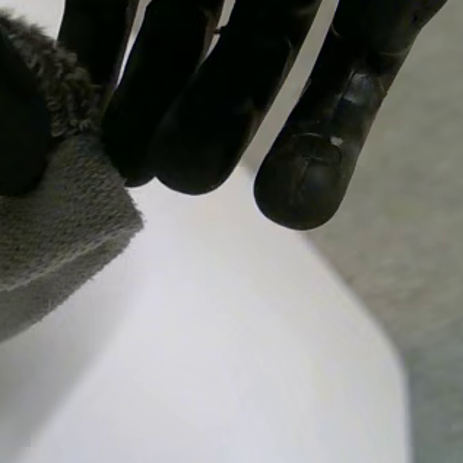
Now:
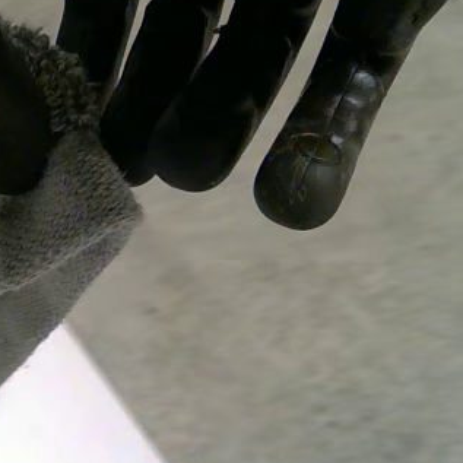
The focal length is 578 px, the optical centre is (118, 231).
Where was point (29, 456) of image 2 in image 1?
[237, 291]
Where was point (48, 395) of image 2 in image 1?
[238, 229]
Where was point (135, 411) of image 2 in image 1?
[327, 254]
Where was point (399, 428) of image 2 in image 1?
out of view
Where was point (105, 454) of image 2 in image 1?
[310, 298]
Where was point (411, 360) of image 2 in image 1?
out of view
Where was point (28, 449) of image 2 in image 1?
[234, 283]
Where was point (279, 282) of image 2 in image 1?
out of view
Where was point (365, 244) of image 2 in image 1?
out of view
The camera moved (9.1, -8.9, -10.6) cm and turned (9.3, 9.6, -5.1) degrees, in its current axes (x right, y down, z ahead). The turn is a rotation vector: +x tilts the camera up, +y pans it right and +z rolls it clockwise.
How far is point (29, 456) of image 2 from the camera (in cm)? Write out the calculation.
Match in image 1: (237, 291)
Lens distortion: small
Without the rotation = (237, 291) rotated by (-9.3, -9.6, 5.1) degrees = (131, 393)
Parallax in x = 131 - 29 = 102 px
Pixels from centre = 131 - 118 = 13 px
Depth = (focal length · move right - pixels from centre · move ahead) / parallax = (578 · 9.1 - 13 · (-10.6)) / 102 = (5259.8 - (-137.8)) / 102 = 5397.6 / 102 = 52.9 cm
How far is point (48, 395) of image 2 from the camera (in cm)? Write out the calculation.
Match in image 1: (238, 229)
Lens distortion: small
Without the rotation = (238, 229) rotated by (-9.3, -9.6, 5.1) degrees = (136, 329)
Parallax in x = 136 - 48 = 88 px
Pixels from centre = 136 - 118 = 18 px
Depth = (focal length · move right - pixels from centre · move ahead) / parallax = (578 · 9.1 - 18 · (-10.6)) / 88 = (5259.8 - (-190.8)) / 88 = 5450.6 / 88 = 61.9 cm
